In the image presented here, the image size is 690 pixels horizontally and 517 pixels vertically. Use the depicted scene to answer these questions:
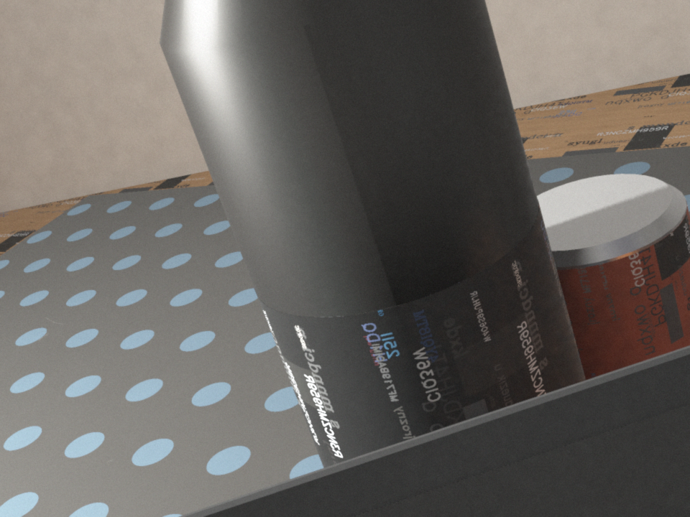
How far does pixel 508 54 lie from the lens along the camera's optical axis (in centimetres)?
297.7

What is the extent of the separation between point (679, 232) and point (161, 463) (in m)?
0.31

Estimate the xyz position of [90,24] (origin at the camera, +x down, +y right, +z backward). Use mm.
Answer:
(-689, -745, -3289)

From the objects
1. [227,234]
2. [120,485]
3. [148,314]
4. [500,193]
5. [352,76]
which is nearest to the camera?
[352,76]

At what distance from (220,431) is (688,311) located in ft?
0.92

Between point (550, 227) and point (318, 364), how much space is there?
11.5 cm

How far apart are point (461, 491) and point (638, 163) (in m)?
0.57

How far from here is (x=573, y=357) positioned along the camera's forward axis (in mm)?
335

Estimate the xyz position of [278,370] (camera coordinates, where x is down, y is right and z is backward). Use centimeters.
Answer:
(6.2, -3.7, -62.3)

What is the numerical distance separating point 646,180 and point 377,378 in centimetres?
14.7

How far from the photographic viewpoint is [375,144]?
0.910ft

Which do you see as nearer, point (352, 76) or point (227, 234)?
point (352, 76)

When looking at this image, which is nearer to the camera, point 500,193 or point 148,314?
point 500,193

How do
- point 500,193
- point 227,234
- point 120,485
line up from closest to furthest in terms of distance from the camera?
point 500,193 < point 120,485 < point 227,234

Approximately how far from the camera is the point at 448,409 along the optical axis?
0.31 meters

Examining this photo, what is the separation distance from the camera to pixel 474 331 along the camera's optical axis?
0.30 meters

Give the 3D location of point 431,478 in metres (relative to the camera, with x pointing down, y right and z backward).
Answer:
(0.038, 0.015, -0.193)

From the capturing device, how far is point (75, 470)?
59.2cm

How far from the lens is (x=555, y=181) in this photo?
74.0cm

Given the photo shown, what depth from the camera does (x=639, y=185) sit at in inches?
15.58

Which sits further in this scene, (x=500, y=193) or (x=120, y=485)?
(x=120, y=485)

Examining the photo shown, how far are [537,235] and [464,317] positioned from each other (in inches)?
1.39

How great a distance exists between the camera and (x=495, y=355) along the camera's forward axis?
30.6 cm
